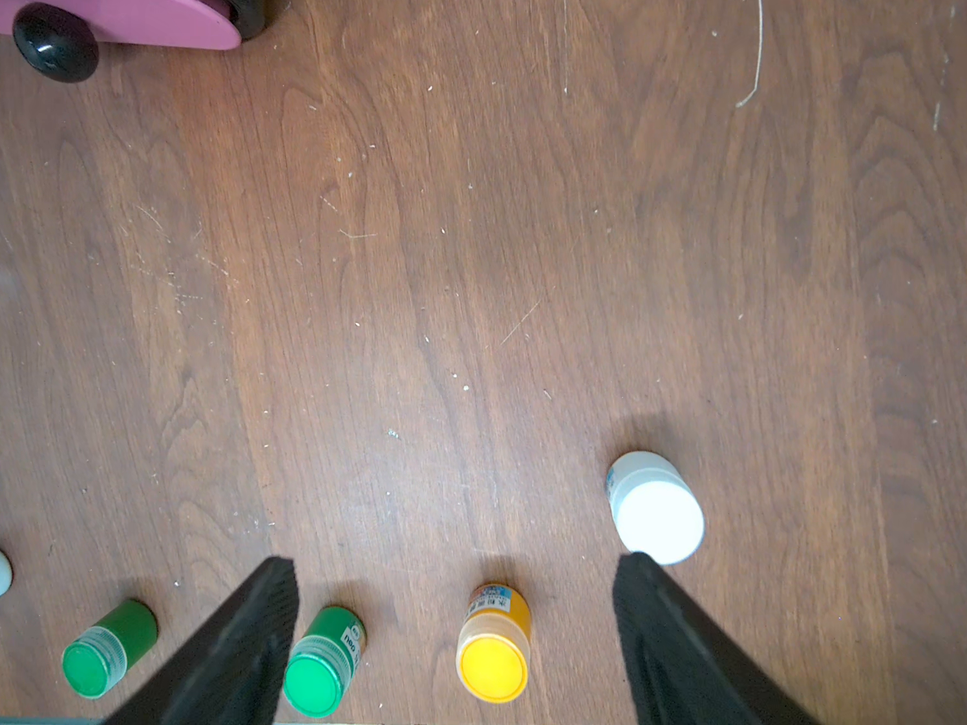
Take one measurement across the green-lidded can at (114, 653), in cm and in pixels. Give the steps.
Real size ≈ 3.1 cm
Edges: (91, 626), (128, 669)
Size in pixels = √((128 − 91)² + (669 − 626)²) = 57 px
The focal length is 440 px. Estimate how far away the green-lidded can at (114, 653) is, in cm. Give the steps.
Distance = focal length × real size / size in pixels = 440 × 3.1 / 57 = 23.9 cm
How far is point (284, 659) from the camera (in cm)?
8.4
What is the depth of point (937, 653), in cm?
18.8
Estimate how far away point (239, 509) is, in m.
0.253
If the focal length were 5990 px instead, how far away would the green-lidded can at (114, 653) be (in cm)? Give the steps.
Distance = focal length × real size / size in pixels = 5990 × 3.1 / 57 = 325.8 cm
